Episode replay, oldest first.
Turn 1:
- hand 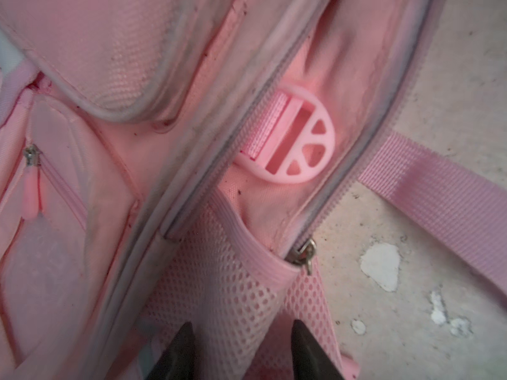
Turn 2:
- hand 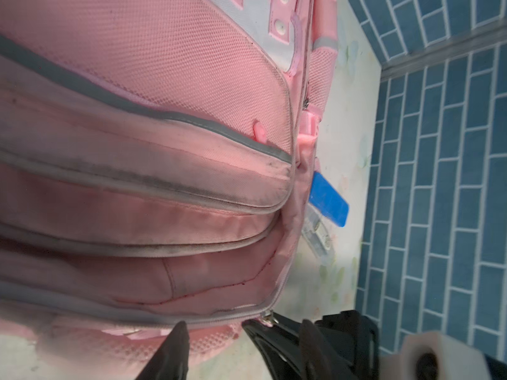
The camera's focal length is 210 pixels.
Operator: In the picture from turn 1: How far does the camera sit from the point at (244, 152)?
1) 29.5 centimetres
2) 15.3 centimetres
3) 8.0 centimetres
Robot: 3
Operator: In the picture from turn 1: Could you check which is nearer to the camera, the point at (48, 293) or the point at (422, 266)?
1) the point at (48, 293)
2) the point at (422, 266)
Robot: 2
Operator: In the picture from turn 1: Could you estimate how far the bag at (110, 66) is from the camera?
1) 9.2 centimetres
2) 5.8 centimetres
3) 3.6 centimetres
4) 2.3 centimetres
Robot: 1
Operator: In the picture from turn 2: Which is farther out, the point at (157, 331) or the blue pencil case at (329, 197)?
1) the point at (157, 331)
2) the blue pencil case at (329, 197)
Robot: 2
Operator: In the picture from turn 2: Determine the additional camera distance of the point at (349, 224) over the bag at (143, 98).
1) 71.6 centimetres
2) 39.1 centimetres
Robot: 2
